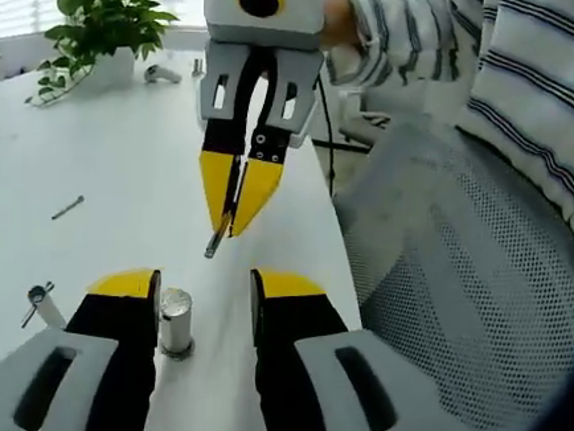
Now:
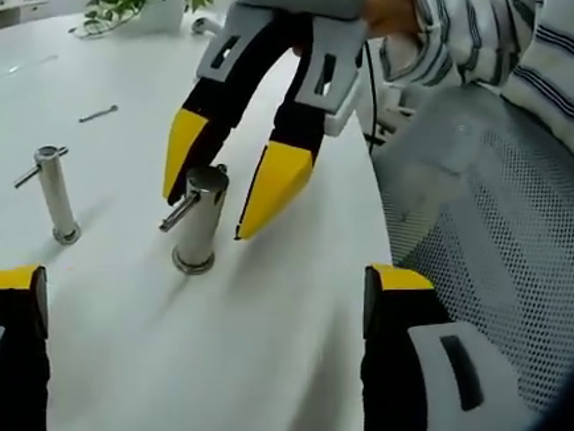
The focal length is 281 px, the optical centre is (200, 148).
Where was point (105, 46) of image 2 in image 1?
[63, 113]
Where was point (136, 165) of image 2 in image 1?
[112, 263]
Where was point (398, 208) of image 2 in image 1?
[364, 247]
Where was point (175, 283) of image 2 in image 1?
[165, 371]
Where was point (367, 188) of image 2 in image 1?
[329, 239]
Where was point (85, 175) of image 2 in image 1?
[69, 279]
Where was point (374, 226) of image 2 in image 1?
[339, 278]
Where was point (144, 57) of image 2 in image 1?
[102, 125]
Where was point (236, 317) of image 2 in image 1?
[220, 389]
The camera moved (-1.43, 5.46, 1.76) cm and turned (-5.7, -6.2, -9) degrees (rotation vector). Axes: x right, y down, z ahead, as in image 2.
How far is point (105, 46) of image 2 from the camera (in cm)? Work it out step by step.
Match in image 1: (63, 113)
Lens distortion: too large to triangulate
Estimated depth ≈ 58.0 cm
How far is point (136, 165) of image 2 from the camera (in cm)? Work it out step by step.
Match in image 1: (112, 263)
Lens distortion: too large to triangulate
Estimated depth ≈ 23.2 cm
